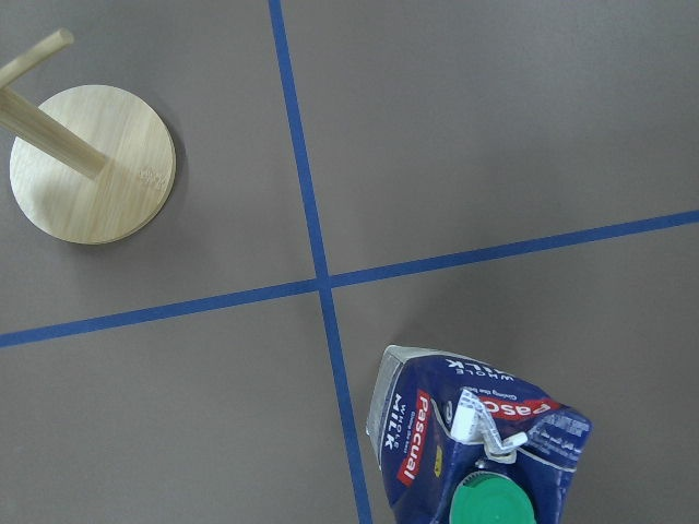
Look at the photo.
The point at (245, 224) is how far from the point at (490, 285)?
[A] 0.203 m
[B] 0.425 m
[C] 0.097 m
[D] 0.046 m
[A]
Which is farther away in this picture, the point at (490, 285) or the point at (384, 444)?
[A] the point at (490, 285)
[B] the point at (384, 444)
[A]
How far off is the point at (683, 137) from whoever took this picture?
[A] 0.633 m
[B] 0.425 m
[B]
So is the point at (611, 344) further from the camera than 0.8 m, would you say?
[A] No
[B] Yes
[A]
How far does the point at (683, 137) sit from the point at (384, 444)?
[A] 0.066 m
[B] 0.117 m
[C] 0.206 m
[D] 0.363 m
[D]
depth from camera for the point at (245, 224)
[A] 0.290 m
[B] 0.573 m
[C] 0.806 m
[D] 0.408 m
[D]
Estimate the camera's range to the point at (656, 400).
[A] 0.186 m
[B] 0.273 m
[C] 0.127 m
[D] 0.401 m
[D]
